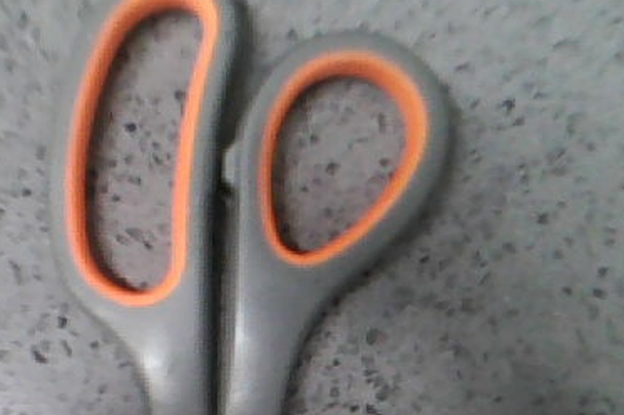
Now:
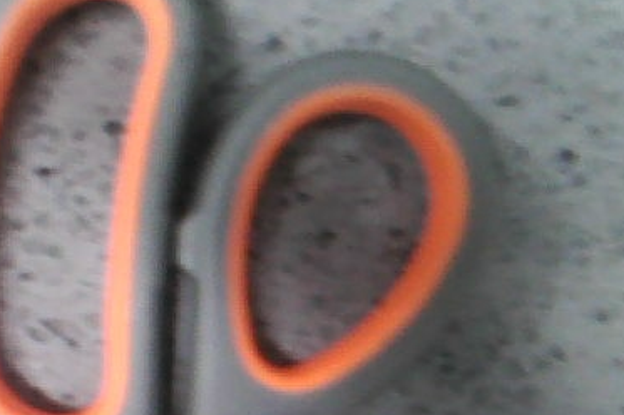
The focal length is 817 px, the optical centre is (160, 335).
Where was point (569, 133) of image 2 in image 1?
[510, 88]
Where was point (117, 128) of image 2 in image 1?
[182, 95]
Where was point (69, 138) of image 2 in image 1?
[148, 102]
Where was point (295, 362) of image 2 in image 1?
[308, 251]
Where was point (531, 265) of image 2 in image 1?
[487, 185]
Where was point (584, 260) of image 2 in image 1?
[527, 178]
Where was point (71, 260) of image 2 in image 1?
[148, 187]
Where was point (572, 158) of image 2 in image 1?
[513, 105]
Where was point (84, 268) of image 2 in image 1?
[158, 192]
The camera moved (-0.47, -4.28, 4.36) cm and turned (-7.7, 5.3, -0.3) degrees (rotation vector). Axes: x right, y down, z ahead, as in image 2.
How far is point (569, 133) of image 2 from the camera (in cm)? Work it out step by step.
Same point in image 1: (510, 88)
Lens distortion: small
With the camera's turn undone = (510, 88) rotated by (7.7, -5.3, 0.3) degrees = (440, -25)
Shift in y = -25 - 133 = -158 px
Pixels from centre = -25 - 335 = -360 px
Depth = (focal length · move down - pixels from centre · move ahead) / shift = (817 · (-4.28) - (-360) · 4.36) / (-158) = (-3496.76 - (-1569.6)) / (-158) = -1927.16 / (-158) = 12.2 cm
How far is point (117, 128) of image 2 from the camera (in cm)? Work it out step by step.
Same point in image 1: (182, 95)
Lens distortion: small
With the camera's turn undone = (182, 95) rotated by (7.7, -5.3, 0.3) degrees = (107, -31)
Shift in y = -31 - 128 = -159 px
Pixels from centre = -31 - 335 = -366 px
Depth = (focal length · move down - pixels from centre · move ahead) / shift = (817 · (-4.28) - (-366) · 4.36) / (-159) = (-3496.76 - (-1595.76)) / (-159) = -1901 / (-159) = 12.0 cm
